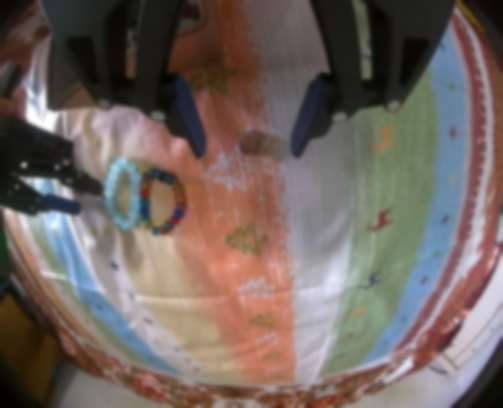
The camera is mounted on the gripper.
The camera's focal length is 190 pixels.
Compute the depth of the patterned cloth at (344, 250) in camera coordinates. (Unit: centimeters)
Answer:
17.7cm
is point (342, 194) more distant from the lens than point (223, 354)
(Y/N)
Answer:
N
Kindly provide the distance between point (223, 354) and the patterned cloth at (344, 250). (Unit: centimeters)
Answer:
29.8cm
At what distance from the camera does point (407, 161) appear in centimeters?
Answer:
13.9cm
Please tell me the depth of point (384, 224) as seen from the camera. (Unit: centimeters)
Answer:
16.4cm
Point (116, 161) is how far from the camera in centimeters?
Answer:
16.0cm
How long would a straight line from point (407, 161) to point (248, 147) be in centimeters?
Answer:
15.7cm
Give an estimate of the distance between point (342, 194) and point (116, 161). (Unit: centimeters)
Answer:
22.1cm
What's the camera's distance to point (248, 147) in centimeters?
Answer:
15.0cm
